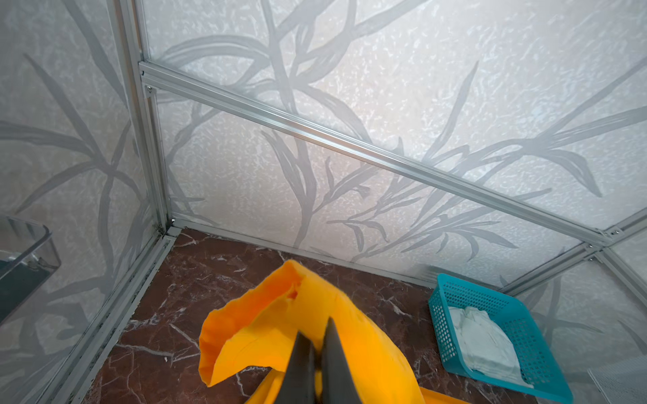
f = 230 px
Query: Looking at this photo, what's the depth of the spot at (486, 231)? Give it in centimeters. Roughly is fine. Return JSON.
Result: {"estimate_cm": 68}
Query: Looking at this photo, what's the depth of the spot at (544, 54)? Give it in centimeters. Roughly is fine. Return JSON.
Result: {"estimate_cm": 38}
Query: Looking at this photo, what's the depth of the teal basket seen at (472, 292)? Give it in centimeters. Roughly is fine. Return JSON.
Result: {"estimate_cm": 75}
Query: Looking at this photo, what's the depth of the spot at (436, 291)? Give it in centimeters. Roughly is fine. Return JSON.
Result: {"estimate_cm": 71}
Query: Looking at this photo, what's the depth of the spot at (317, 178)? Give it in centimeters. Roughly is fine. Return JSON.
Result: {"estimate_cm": 57}
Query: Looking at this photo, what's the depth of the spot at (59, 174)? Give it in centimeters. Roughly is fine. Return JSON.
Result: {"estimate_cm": 33}
